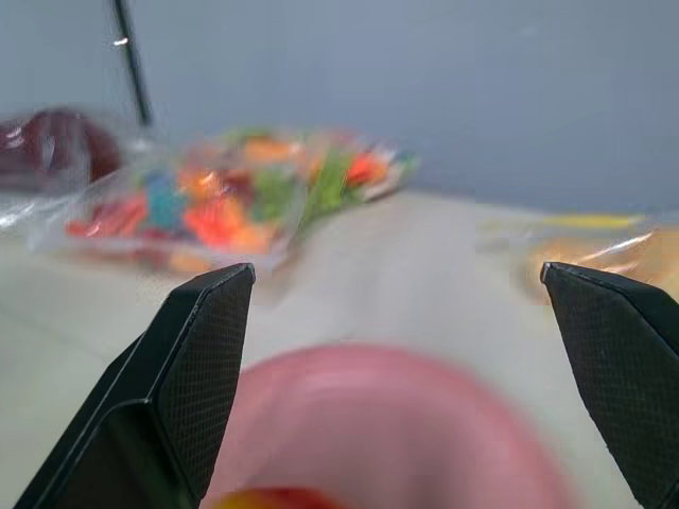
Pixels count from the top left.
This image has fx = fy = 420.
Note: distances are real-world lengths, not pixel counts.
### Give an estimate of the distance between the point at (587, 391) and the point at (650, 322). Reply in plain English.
~2.5 cm

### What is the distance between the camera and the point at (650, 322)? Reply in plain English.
Estimated at 6.6 cm.

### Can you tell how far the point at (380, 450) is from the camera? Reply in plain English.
It's roughly 21.7 cm from the lens.

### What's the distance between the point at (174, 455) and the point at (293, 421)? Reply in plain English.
That's roughly 18.3 cm.

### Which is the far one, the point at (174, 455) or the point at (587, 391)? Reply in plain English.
The point at (587, 391) is the more distant one.

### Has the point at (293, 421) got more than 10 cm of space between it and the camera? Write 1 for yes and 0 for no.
1

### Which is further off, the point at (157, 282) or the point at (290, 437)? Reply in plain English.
I'd go with the point at (157, 282).

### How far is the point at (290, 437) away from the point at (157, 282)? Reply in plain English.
Roughly 21.0 cm in a straight line.

